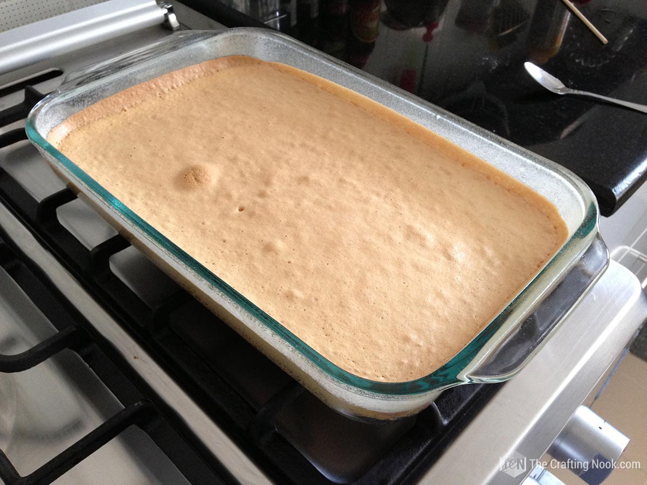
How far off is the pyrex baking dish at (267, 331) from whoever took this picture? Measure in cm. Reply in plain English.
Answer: Estimated at 42.4 cm.
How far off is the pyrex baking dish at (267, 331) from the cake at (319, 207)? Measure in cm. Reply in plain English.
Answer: My estimate is 11.3 cm.
